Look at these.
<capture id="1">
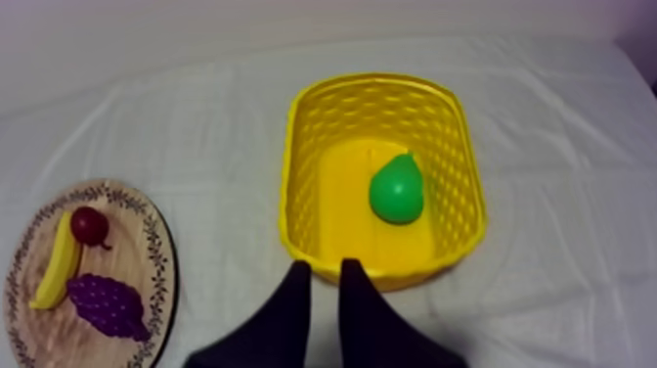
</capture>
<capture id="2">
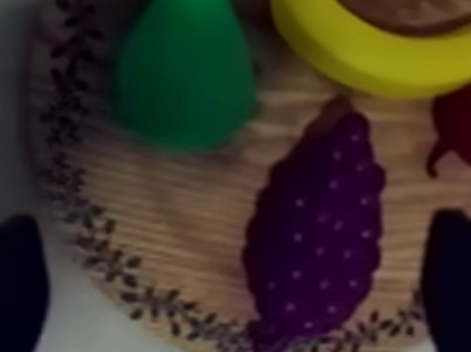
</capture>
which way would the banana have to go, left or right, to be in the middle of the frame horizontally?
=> left
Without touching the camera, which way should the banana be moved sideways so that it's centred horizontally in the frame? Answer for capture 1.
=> right
